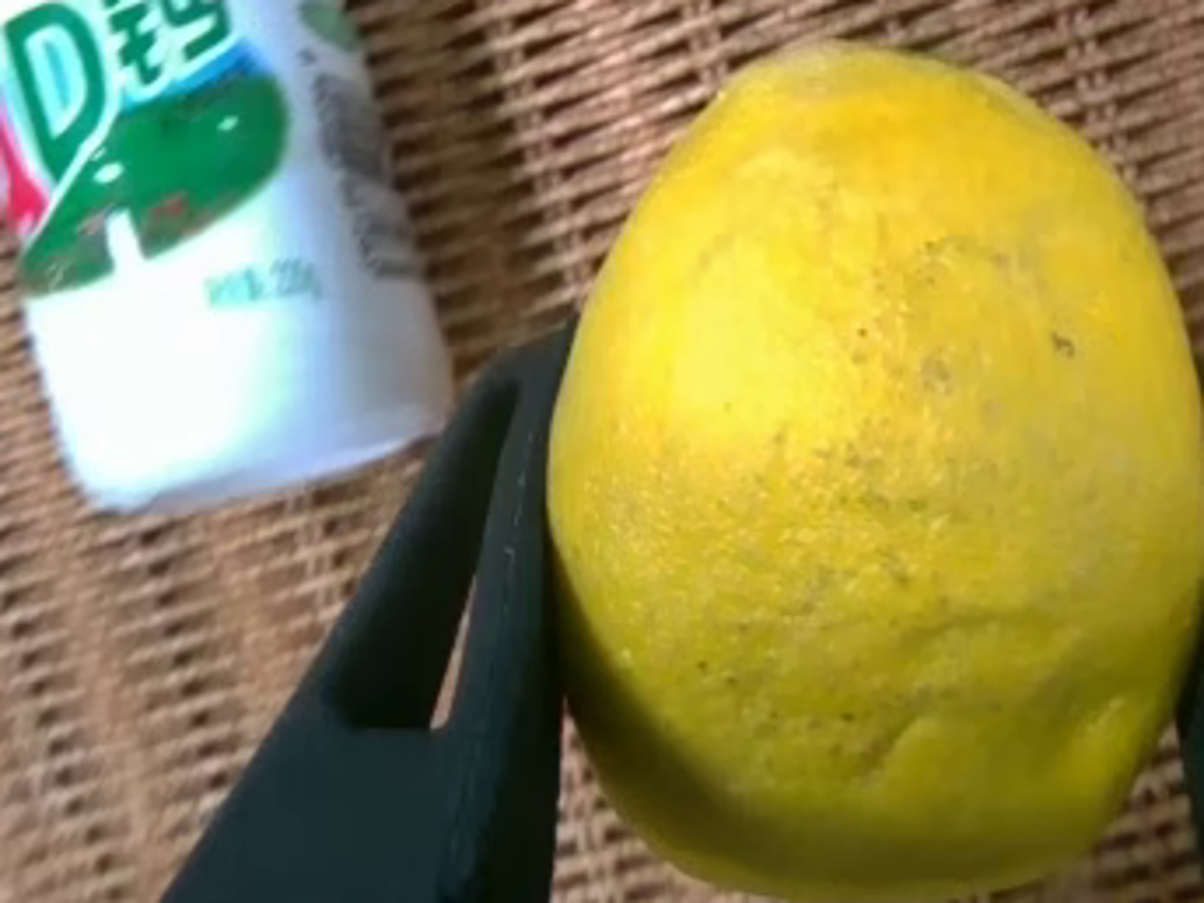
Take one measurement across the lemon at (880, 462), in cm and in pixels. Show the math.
Actual span ≈ 7.6 cm
Edges: (880, 50), (880, 901)
Apparent span = 901 − 50 = 851 px
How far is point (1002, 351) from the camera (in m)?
0.087
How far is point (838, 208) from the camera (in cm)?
9.0
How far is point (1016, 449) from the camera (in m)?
0.087
